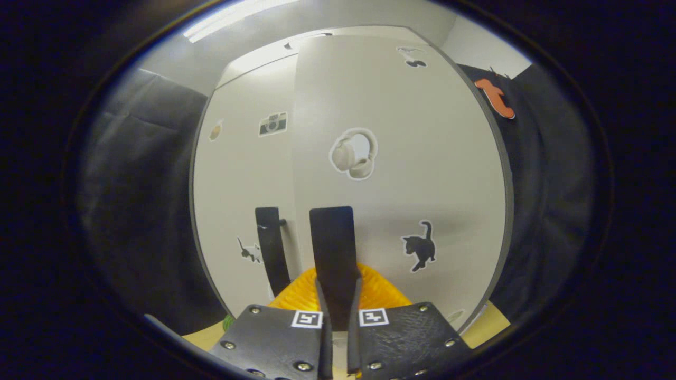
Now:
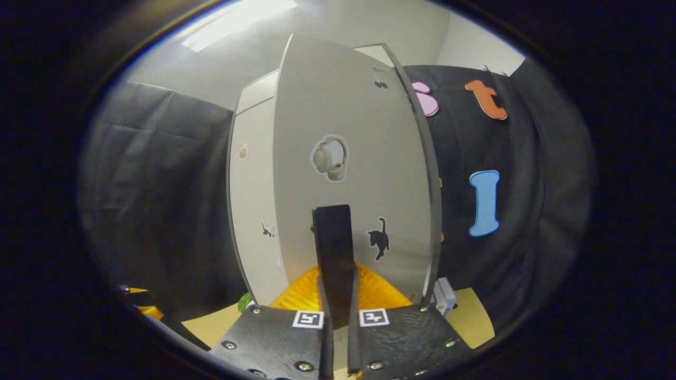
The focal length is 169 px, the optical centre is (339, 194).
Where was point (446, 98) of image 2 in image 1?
hidden
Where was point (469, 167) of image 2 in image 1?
hidden
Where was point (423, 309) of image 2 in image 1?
on the gripper
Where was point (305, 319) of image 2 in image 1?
on the gripper
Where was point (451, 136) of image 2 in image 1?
hidden
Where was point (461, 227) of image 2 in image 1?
hidden
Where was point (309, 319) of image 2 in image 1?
on the gripper
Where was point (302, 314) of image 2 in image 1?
on the gripper
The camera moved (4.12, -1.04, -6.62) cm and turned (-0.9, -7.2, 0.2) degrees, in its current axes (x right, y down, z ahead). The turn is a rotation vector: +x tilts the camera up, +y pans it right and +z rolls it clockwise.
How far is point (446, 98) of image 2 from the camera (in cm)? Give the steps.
Match in image 1: hidden, so can't triangulate
Estimated depth: about 38.8 cm
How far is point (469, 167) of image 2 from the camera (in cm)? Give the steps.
Match in image 1: hidden, so can't triangulate
Estimated depth: about 41.0 cm
